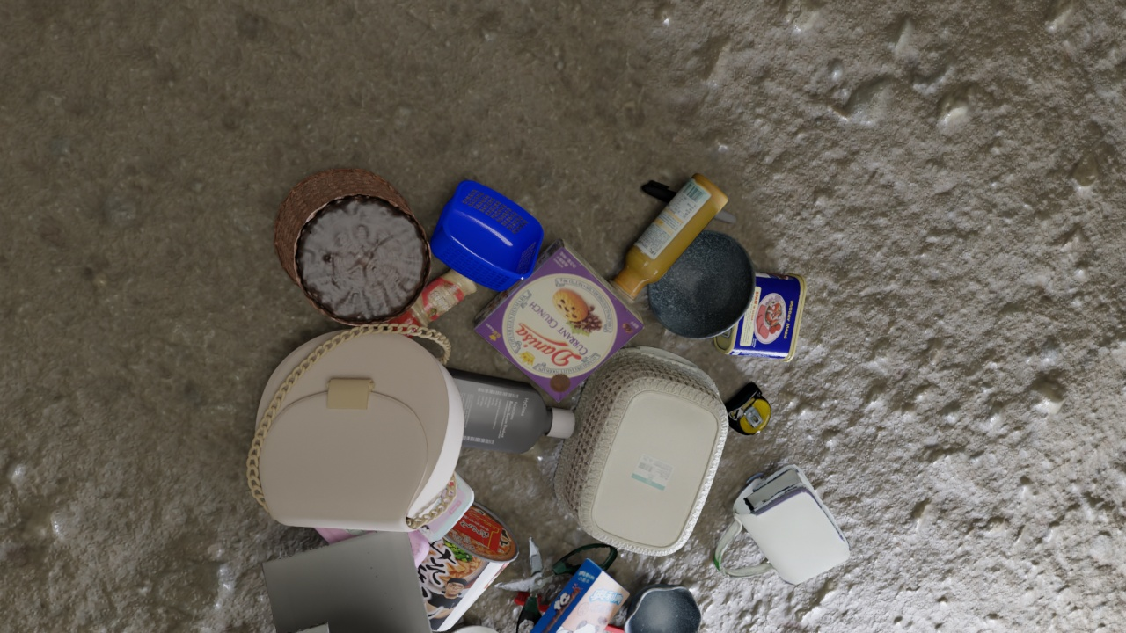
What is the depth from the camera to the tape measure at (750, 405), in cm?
108.8
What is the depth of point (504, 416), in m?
0.95
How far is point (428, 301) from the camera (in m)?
0.91
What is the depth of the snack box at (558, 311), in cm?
95.8
